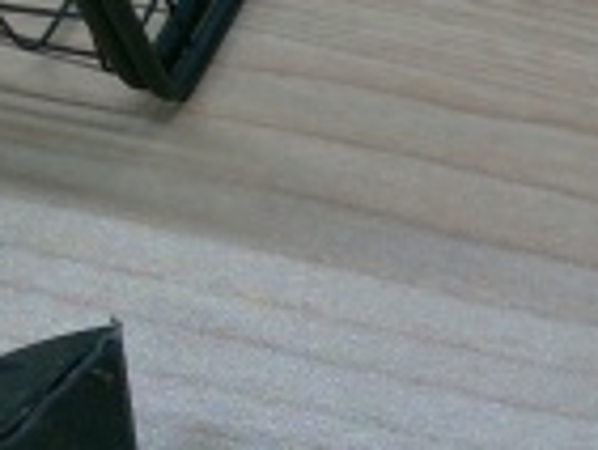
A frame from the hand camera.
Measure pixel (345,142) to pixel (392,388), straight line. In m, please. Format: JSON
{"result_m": 0.034}
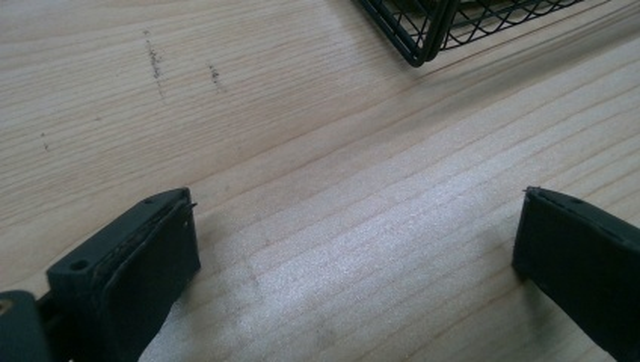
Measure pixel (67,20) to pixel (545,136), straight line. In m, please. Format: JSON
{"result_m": 0.203}
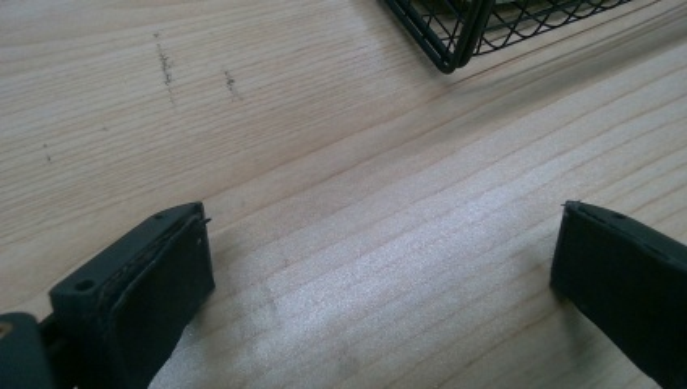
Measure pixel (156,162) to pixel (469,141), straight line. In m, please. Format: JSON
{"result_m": 0.104}
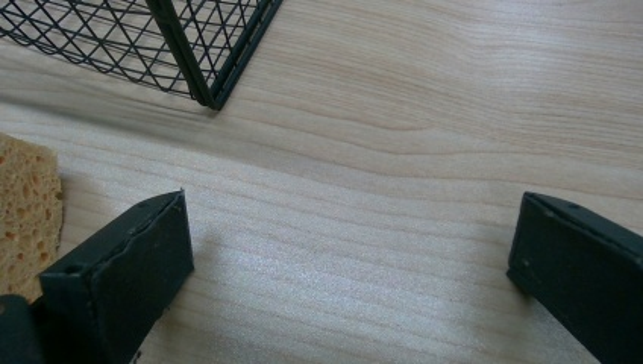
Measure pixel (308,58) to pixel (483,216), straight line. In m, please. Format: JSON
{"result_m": 0.087}
